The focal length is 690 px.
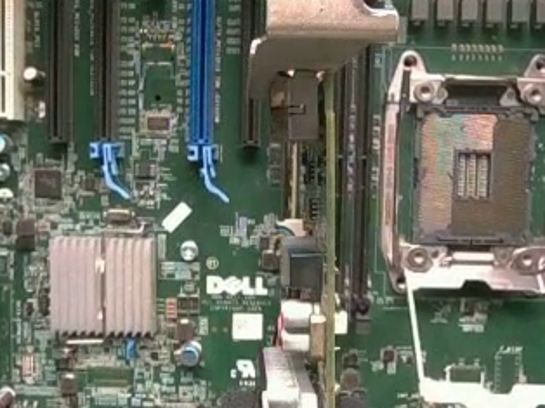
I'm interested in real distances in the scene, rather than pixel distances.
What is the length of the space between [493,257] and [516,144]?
4.9 cm

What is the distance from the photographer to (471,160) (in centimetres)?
29.3

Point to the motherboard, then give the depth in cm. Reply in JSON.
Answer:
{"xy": [153, 186], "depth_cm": 29.3}

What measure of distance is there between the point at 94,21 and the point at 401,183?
0.483ft

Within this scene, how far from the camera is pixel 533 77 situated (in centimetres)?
29.2

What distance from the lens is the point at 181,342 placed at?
0.30 m

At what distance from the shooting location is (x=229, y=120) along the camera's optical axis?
0.29m

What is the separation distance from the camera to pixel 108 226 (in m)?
0.29

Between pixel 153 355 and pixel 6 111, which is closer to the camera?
pixel 6 111

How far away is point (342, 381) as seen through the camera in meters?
0.30

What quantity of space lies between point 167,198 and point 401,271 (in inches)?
4.14

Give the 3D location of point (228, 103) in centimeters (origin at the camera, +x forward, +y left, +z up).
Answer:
(29.1, 1.9, 4.3)

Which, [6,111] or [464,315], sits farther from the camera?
[464,315]

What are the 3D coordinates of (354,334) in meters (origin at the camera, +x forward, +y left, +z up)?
(0.300, -0.036, -0.057)

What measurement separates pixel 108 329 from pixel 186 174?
0.07m

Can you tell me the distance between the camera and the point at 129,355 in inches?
11.66

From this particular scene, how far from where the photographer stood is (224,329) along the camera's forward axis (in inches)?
11.76
